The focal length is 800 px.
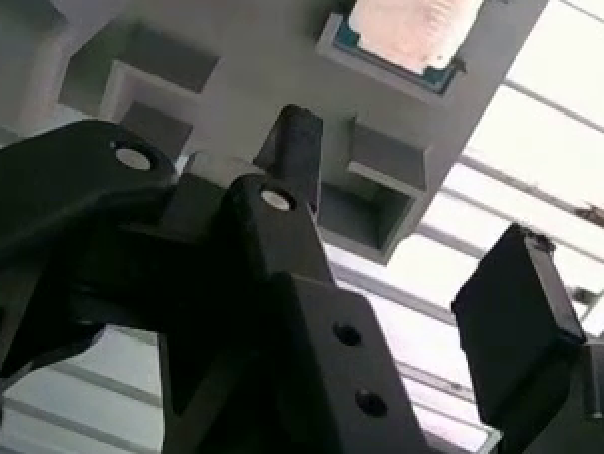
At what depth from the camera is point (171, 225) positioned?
0.107 metres

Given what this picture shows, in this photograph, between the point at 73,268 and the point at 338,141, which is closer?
the point at 73,268

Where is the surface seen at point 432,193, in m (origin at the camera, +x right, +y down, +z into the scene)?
(0.058, -0.015, 0.350)

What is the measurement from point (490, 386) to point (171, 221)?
62 millimetres

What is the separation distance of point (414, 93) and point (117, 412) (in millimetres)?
247

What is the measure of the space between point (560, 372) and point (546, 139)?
0.234 m

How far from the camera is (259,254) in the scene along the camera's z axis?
0.322 ft

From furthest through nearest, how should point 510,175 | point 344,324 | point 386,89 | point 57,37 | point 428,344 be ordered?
point 428,344 > point 510,175 > point 386,89 > point 57,37 > point 344,324

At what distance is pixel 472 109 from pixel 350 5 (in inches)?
2.66

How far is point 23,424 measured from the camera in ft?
1.474

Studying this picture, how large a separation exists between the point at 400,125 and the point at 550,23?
2.86 inches

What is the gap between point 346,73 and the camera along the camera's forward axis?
325 millimetres

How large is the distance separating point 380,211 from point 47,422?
236mm

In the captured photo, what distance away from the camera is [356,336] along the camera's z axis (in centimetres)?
8.8

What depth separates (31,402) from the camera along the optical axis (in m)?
0.441

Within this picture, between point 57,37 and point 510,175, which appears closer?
point 57,37

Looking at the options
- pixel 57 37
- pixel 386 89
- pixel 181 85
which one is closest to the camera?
pixel 57 37

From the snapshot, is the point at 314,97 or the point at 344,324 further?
the point at 314,97

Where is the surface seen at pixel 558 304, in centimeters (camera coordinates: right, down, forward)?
(4.3, 1.3, 13.0)

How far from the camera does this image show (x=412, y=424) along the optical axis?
7.8 cm

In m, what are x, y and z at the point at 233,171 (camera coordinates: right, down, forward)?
(-0.010, -0.008, 0.124)

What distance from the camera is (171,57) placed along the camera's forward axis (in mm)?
315

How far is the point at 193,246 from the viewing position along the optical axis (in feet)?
0.347
